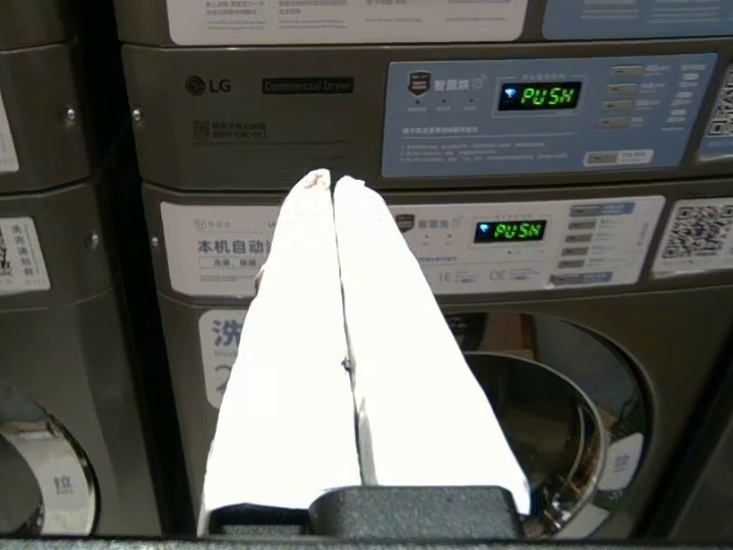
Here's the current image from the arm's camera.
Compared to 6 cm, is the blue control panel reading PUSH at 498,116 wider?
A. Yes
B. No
A
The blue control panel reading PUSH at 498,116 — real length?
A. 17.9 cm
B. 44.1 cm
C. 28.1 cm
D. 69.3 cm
C
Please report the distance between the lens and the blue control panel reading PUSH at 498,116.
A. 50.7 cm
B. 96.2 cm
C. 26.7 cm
A
